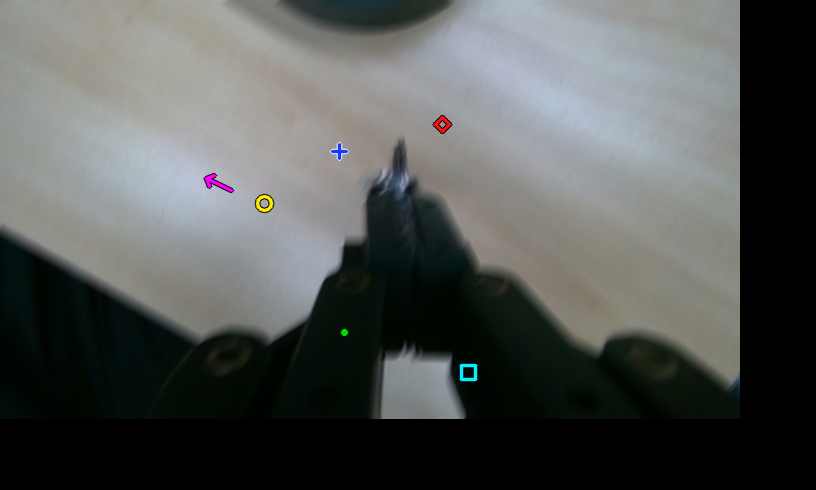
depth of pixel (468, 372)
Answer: approx. 7.1 cm
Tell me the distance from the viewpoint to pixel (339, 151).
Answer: approx. 20.1 cm
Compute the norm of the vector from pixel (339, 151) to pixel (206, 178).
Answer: approx. 7.4 cm
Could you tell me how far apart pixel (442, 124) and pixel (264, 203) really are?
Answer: approx. 10.3 cm
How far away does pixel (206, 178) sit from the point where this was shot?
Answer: approx. 20.5 cm
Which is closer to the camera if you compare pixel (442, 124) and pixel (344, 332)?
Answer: pixel (344, 332)
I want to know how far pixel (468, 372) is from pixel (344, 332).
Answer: approx. 2.7 cm
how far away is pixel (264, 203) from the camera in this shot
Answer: approx. 20.5 cm
